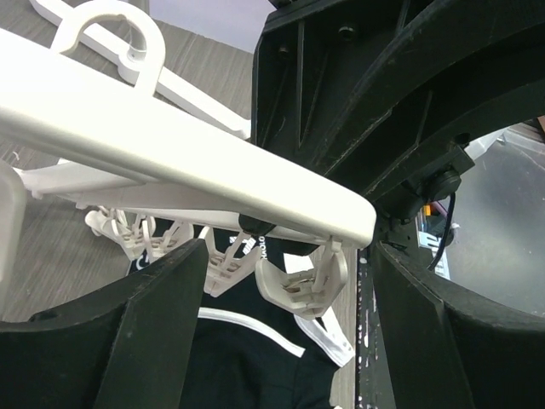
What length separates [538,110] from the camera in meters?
0.121

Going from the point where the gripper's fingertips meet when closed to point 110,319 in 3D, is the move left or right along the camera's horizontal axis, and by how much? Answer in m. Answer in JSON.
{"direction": "left", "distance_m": 0.038}

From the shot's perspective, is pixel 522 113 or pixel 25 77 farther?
pixel 522 113

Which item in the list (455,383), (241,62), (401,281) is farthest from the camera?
(241,62)

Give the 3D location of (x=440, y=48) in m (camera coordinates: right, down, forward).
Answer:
(0.047, -0.043, 0.100)

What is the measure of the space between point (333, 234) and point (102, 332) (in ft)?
0.180

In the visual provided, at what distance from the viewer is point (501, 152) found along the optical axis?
0.667 metres

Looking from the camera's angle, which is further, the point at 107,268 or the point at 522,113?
the point at 107,268

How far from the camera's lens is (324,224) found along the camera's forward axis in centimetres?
8.8

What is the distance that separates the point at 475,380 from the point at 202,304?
0.313 m

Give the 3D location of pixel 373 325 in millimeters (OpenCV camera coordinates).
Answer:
(111, 133, 397)

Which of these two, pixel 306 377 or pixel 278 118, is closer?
pixel 278 118

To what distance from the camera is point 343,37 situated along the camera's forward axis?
12.6cm

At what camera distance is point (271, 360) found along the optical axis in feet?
1.101

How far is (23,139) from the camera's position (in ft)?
0.174

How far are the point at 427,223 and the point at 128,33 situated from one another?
1.713 ft

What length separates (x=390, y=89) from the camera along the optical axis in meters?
0.110

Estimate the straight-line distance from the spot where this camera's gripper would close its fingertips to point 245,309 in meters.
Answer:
0.230

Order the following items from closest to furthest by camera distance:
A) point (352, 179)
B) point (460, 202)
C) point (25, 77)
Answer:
point (25, 77) → point (352, 179) → point (460, 202)

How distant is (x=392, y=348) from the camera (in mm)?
113

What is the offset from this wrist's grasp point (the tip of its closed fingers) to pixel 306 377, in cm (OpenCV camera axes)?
(2.6, 14.1, 18.9)

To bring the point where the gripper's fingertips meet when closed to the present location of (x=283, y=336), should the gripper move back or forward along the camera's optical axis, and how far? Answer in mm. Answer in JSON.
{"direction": "forward", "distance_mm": 206}

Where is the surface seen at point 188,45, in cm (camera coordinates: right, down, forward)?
(-13.1, -25.0, 58.8)

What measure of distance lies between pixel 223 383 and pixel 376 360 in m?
0.161

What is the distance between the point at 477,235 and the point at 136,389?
54.6 centimetres

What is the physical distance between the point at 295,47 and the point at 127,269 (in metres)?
0.294

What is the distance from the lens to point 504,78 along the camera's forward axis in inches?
4.58
